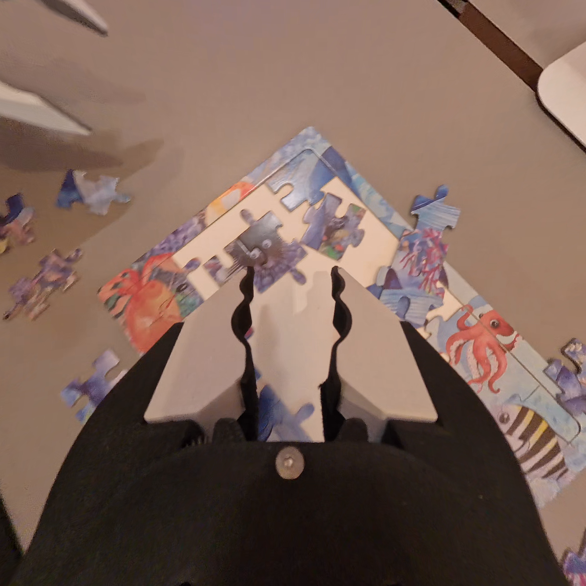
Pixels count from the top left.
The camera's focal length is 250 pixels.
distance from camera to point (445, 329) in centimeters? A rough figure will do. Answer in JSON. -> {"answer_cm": 17}
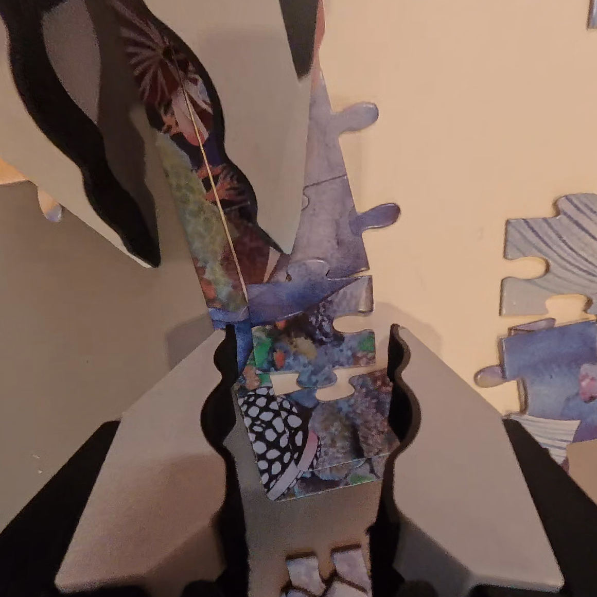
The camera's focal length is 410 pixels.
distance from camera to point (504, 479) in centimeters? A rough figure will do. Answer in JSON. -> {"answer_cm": 7}
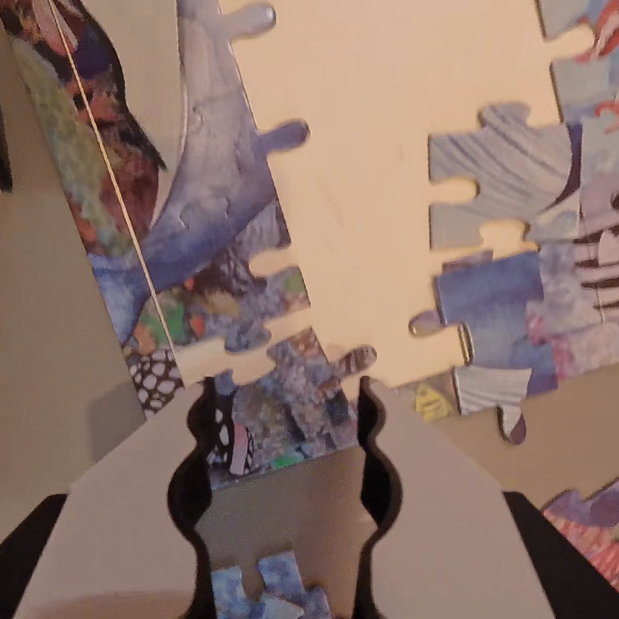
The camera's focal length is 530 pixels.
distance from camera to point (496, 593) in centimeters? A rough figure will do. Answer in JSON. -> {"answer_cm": 7}
